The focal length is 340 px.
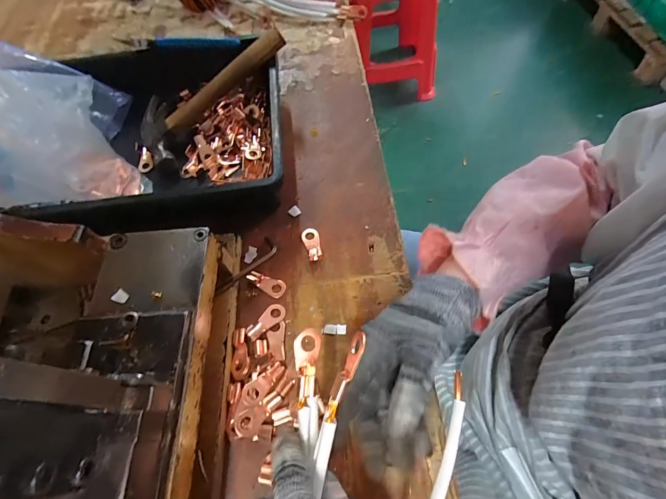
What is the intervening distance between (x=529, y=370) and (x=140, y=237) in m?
0.384

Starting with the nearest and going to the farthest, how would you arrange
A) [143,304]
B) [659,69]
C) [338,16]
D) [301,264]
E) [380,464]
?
[380,464] → [143,304] → [301,264] → [338,16] → [659,69]

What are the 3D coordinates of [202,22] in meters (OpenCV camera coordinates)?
(-0.223, -0.389, 0.585)

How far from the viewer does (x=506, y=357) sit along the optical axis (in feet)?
1.190

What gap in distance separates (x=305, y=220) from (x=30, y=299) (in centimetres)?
28.9

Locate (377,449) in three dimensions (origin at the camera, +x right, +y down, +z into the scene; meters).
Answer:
(0.031, 0.139, 0.237)

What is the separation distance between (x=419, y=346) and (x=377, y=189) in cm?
21.6

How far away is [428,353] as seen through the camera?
0.727ft

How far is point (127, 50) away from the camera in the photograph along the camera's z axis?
45.5cm

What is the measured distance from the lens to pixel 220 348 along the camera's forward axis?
12.30 inches

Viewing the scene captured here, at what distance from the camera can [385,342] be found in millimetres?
240

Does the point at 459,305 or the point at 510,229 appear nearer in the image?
the point at 459,305

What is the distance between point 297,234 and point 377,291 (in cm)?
10.9

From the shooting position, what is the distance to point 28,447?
11.9 cm

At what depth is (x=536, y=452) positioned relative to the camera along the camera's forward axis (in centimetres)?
31.5

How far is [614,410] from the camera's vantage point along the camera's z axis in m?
0.201

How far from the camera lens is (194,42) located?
0.433 m

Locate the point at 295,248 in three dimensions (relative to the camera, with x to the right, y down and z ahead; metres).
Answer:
(-0.040, -0.001, 0.370)

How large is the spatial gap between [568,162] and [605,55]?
3.963 ft

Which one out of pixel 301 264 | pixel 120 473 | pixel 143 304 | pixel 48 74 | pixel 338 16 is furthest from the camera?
pixel 338 16

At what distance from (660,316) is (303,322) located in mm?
258

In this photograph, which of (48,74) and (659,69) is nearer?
(48,74)

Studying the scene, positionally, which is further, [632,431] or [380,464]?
[380,464]
